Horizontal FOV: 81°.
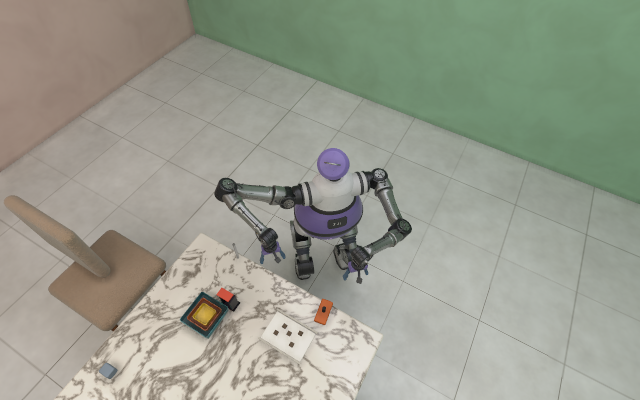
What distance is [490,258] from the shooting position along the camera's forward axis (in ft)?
9.97

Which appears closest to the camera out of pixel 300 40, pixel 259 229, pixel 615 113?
pixel 259 229

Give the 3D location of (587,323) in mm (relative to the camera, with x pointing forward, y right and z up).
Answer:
(2755, 1975, -912)

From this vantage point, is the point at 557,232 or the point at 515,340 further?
the point at 557,232

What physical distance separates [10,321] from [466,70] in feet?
13.43

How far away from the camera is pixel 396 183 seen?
11.351 feet

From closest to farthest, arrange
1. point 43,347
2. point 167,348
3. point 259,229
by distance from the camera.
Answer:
point 259,229 < point 167,348 < point 43,347

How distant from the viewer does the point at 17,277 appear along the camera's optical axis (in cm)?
282.9

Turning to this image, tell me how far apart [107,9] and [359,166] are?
289.2 centimetres

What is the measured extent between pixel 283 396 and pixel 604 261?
285.0cm

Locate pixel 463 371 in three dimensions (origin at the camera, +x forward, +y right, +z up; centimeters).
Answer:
(253.9, 97.7, -116.7)

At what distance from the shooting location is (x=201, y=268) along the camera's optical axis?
212.1cm

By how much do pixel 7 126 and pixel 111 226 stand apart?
1.35m

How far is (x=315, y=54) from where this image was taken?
159.41 inches

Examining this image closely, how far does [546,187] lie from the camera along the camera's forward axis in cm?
348.5

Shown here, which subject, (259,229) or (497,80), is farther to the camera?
(497,80)

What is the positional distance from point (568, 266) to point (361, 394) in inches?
77.78

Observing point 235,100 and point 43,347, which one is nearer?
point 43,347

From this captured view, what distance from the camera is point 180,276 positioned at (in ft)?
6.86

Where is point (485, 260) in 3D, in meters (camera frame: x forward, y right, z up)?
(3.029, 1.344, -0.491)

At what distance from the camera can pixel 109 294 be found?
2258mm

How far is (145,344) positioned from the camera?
1.88 metres

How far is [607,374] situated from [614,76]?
214.2 centimetres
